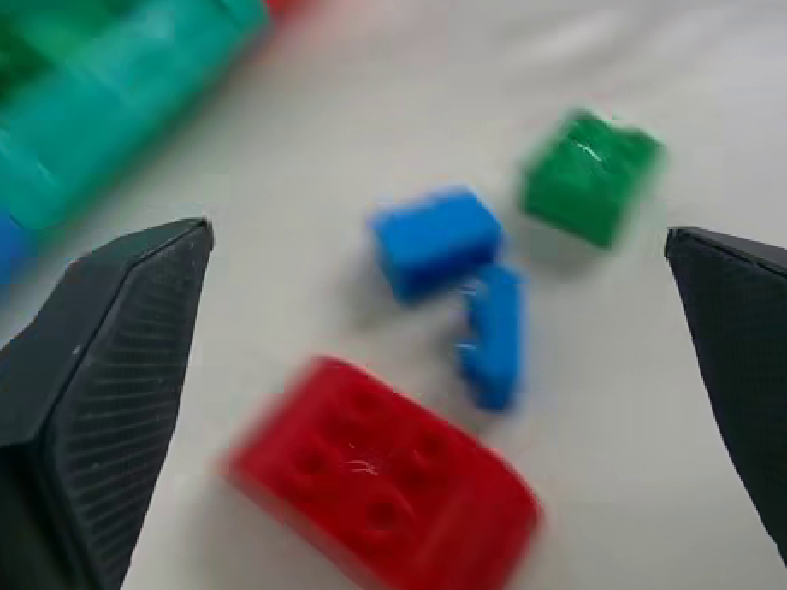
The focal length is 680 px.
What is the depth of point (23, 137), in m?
0.176
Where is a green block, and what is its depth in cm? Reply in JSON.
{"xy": [585, 177], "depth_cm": 19.2}
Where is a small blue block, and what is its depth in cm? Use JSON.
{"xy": [490, 363], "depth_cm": 15.4}
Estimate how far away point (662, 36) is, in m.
0.268
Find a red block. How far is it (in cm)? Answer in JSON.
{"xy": [421, 513], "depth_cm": 12.6}
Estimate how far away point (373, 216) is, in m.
0.204
